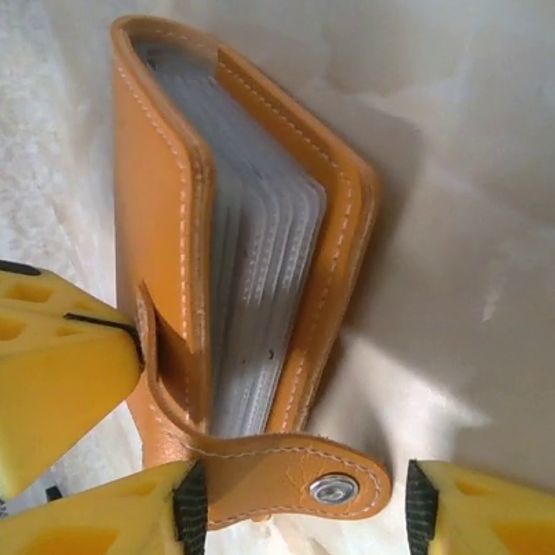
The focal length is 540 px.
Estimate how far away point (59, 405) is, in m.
0.117
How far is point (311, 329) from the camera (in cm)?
9.8
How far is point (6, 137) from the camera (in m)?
0.337
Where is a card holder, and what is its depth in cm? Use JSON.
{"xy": [244, 204], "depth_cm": 8.4}
